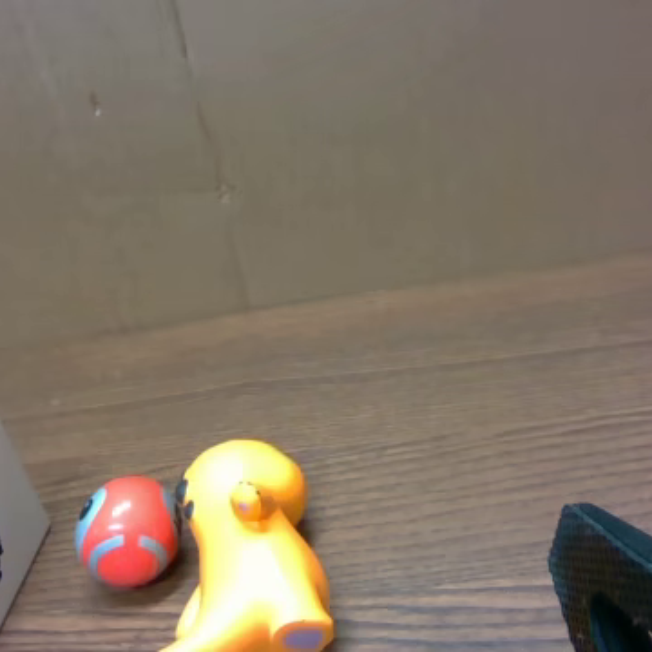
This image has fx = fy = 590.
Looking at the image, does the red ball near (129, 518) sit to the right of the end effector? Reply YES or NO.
NO

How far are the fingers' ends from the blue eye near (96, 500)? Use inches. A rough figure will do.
around 10 in

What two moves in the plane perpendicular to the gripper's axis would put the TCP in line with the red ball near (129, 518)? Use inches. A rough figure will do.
left by 3 in and down by 6 in

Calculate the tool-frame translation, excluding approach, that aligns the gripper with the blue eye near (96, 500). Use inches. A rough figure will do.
left by 4 in and down by 6 in

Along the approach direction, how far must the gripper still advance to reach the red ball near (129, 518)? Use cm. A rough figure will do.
around 17 cm

